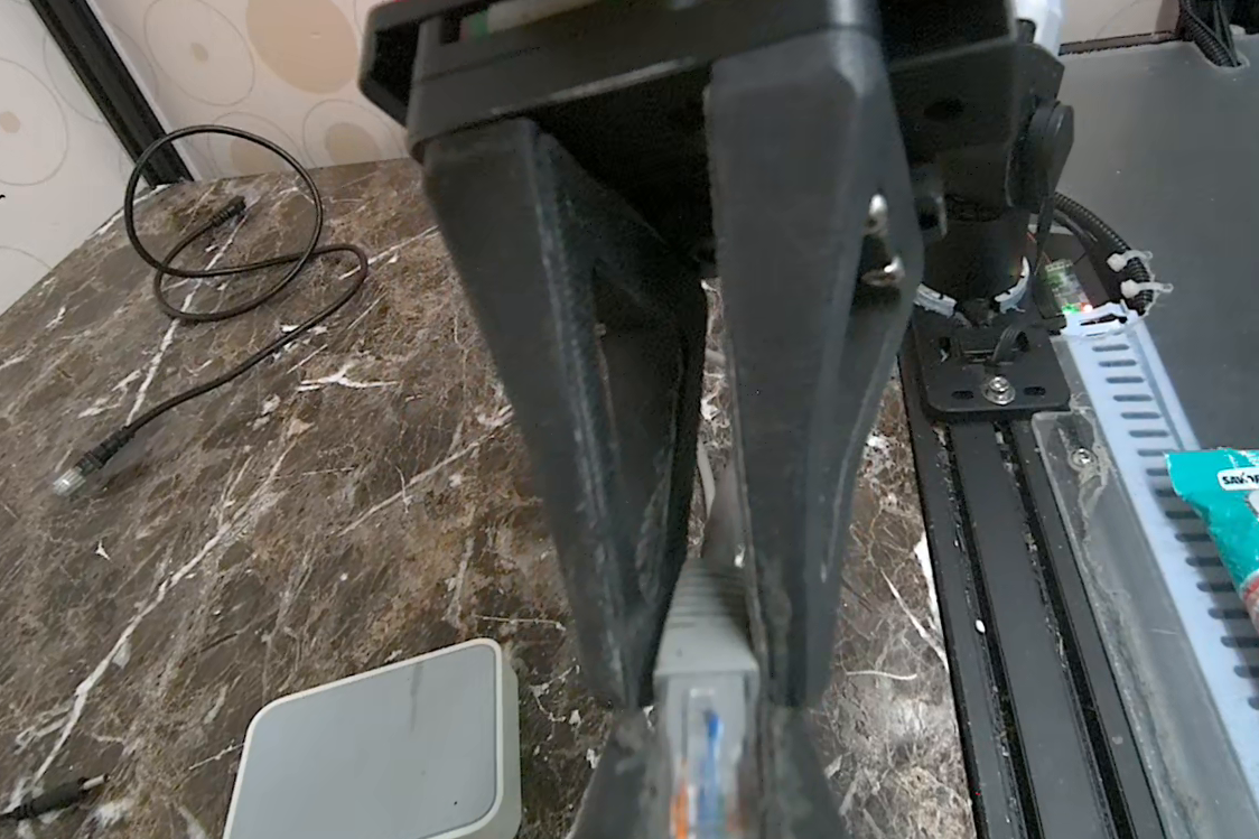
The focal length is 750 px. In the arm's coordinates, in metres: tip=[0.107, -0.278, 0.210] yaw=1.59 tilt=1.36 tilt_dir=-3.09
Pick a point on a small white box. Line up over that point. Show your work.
Small white box: at (381, 761)
Going straight down, the gripper lands at: (696, 756)
Offset right in the image ≈ -0.150 m
Offset up in the image ≈ 0.084 m
Image right, in the arm's axes = (cos(yaw), sin(yaw)) = (cos(1.59), sin(1.59)) = (-0.019, 1.000)
Image up, in the arm's axes = (-sin(yaw), cos(yaw)) = (-1.000, -0.019)
Move = offset right × image right + offset up × image up = -0.150 × (-0.019, 1.000) + 0.084 × (-1.000, -0.019) = (-0.081, -0.152) m
Target = tip + move = (0.107, -0.278) + (-0.081, -0.152) = (0.026, -0.430) m
Length of the move = √((-0.081)² + (-0.152)²) = 0.172 m
Lined up to begin with (within 0.02 m)? 0.172 ≥ 0.02, so no
